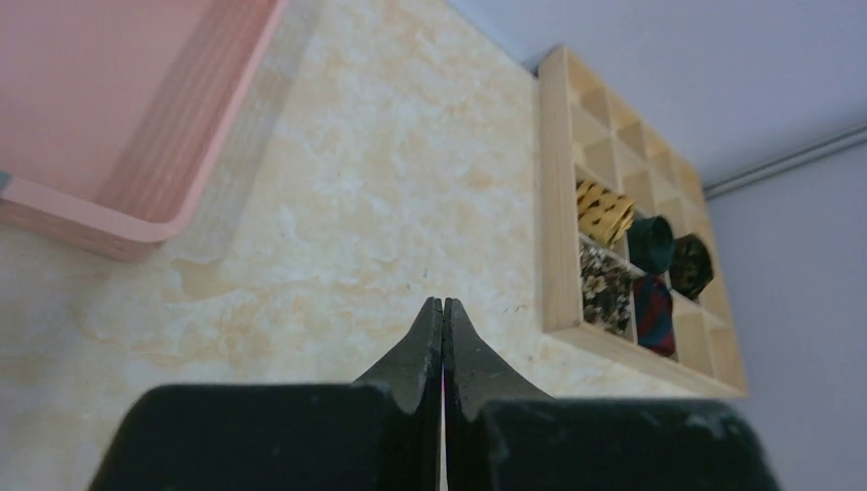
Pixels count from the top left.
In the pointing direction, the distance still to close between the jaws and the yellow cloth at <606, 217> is 29.1 centimeters.
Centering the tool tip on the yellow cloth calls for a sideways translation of 20.1 centimeters right.
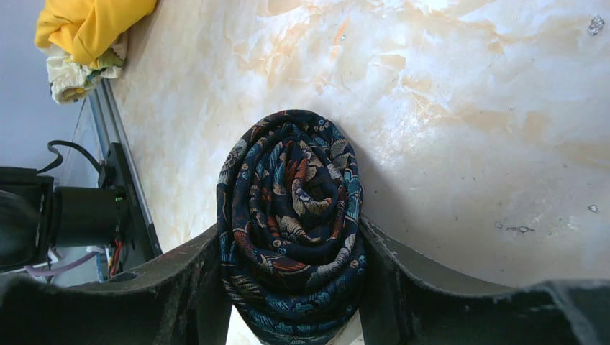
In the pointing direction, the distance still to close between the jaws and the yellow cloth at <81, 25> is 27.1 centimeters.
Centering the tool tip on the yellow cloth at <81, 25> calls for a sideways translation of 24.6 centimeters left.
